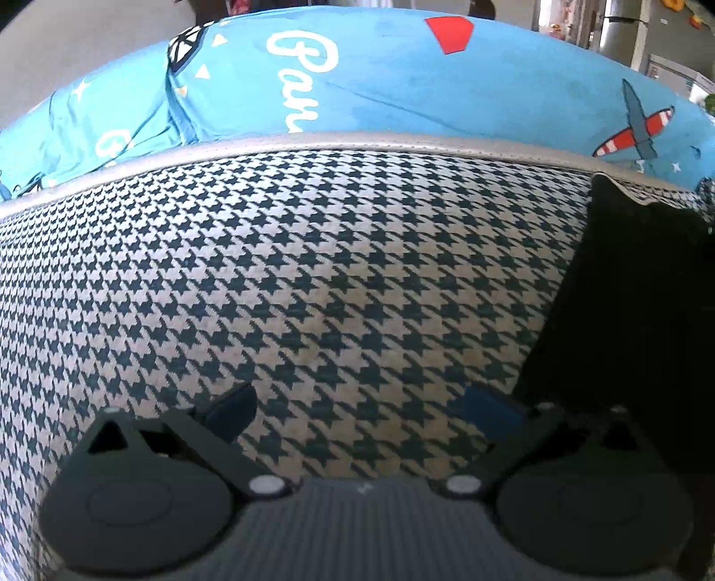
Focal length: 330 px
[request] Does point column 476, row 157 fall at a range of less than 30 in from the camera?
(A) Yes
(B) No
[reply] A
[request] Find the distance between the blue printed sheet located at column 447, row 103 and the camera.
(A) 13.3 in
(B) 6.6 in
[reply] A
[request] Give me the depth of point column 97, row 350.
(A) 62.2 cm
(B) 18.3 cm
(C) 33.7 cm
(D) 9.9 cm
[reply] B
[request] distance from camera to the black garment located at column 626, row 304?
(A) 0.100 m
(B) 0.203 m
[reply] B
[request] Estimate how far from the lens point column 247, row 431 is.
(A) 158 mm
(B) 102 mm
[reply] A
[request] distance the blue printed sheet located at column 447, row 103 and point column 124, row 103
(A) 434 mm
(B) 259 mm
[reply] A
